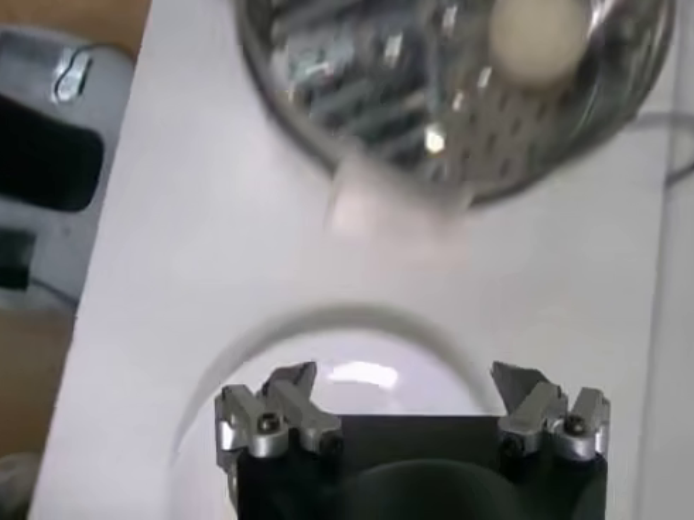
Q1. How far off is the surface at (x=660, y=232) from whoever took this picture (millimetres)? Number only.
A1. 497

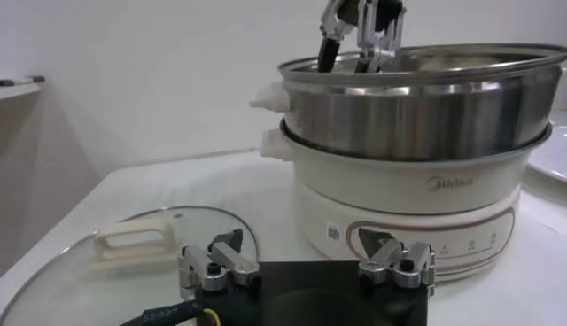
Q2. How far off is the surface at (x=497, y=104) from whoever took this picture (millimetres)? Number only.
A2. 218

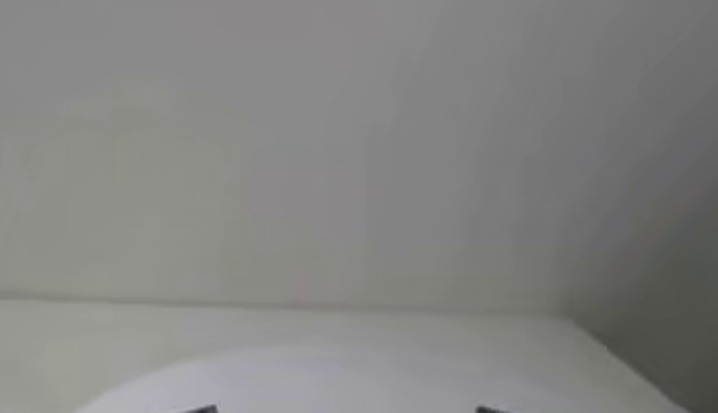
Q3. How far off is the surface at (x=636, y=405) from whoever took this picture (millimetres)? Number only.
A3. 490

